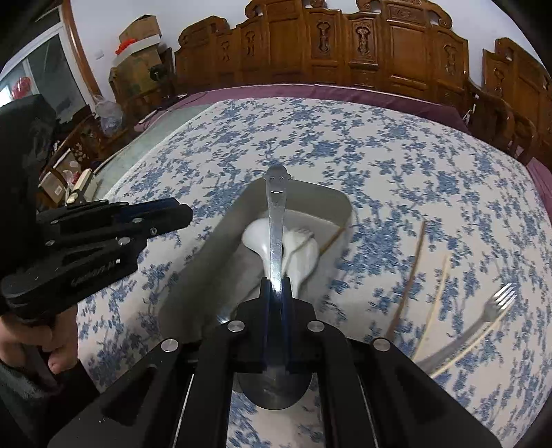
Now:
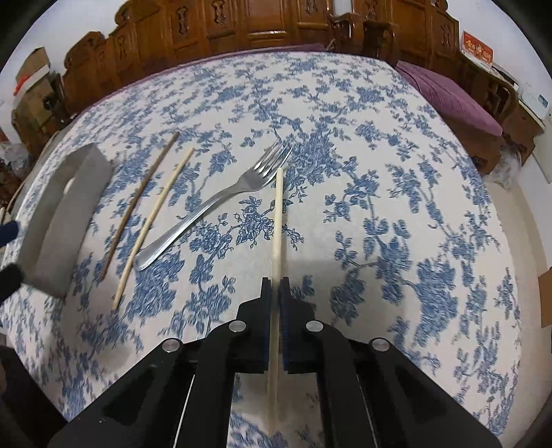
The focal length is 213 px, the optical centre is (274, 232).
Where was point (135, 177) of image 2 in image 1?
[391, 265]
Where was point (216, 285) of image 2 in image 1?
[465, 391]
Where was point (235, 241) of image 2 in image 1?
[479, 361]
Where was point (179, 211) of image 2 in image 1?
[448, 328]
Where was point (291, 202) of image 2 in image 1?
[503, 334]
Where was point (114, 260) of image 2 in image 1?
hidden
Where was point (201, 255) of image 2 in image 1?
[461, 370]
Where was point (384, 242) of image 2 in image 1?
[525, 364]
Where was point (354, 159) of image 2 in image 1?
[526, 301]
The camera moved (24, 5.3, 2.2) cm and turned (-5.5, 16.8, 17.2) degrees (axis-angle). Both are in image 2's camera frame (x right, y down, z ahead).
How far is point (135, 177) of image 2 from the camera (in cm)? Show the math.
Match in image 1: (391, 265)
Lens distortion: too large to triangulate
Depth ≈ 21.8 cm
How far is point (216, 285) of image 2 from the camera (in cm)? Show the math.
Match in image 1: (465, 391)
Lens distortion: too large to triangulate
Depth ≈ 14.9 cm
